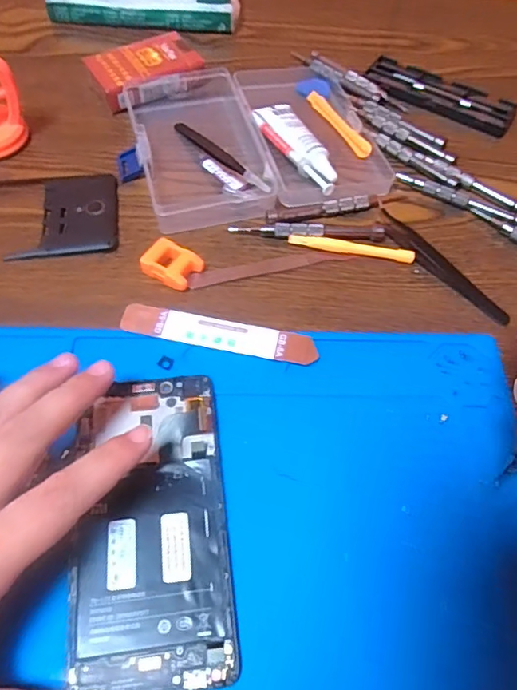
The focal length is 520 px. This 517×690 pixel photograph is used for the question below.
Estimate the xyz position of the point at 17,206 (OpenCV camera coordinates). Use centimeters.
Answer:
(-17.0, -9.8, 36.8)

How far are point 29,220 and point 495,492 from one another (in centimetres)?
33.7

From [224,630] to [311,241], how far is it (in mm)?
237

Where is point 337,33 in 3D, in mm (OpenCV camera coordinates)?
(76, -298, 500)

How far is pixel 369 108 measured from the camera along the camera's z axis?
427 millimetres

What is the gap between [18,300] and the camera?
0.32 m

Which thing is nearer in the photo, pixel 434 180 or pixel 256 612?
pixel 256 612

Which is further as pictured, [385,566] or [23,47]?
[23,47]

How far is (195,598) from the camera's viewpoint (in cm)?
23.7

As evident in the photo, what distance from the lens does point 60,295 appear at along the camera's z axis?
0.33 metres

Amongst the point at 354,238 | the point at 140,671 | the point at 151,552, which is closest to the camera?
the point at 140,671

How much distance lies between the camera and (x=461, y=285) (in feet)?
1.12

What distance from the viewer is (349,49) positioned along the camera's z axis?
475mm

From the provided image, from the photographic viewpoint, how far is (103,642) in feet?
0.74

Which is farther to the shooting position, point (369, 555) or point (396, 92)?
point (396, 92)

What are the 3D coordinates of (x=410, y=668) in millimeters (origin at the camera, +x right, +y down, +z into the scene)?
(67, 142, 230)

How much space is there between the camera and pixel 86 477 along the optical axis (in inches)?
8.55

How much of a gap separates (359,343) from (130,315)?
140 mm

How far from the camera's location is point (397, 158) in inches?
15.70

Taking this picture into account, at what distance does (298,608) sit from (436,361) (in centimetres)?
15.7

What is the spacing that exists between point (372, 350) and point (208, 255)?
0.407ft

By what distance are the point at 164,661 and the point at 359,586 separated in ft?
0.31

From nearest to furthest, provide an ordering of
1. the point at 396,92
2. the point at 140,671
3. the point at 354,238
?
the point at 140,671 → the point at 354,238 → the point at 396,92
